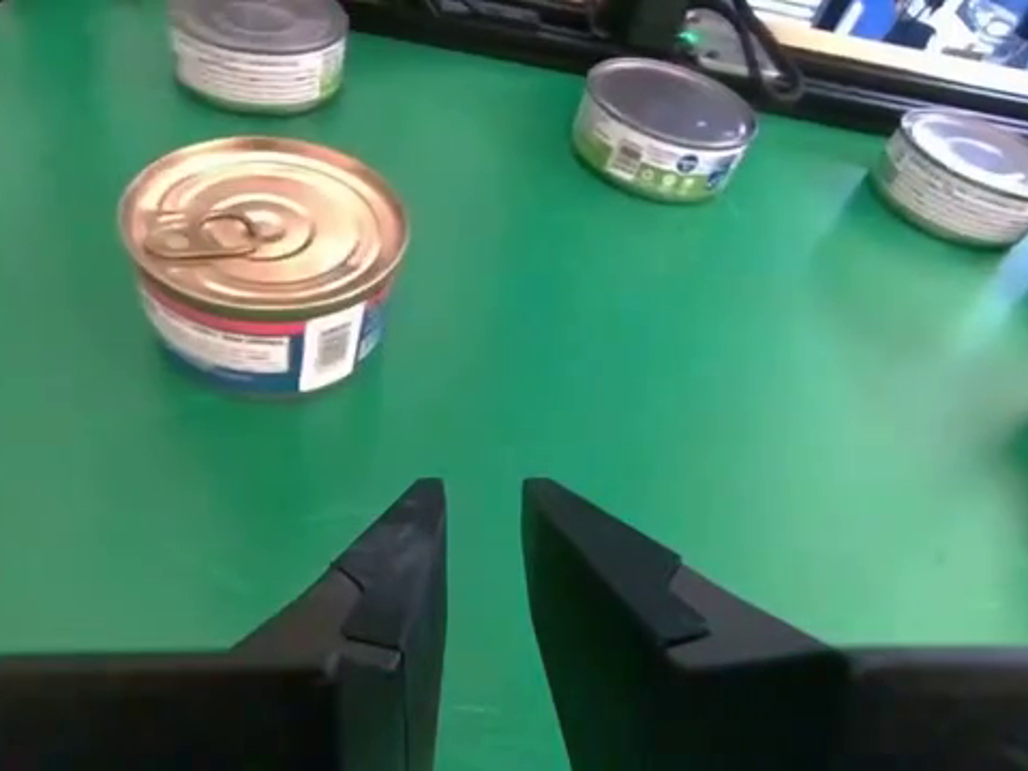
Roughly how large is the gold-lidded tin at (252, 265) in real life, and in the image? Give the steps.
Physical size ≈ 7.2 cm
Edges: (135, 265), (399, 265)
Size in pixels = 399 - 135 = 264 px
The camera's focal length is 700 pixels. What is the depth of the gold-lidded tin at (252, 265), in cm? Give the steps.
Depth = focal length × physical size / size in pixels = 700 × 7.2 / 264 = 19.1 cm
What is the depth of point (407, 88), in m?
0.372
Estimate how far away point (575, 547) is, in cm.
8.0
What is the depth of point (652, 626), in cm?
6.2
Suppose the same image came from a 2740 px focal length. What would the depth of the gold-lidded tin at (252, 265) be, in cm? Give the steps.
Depth = focal length × physical size / size in pixels = 2740 × 7.2 / 264 = 74.7 cm
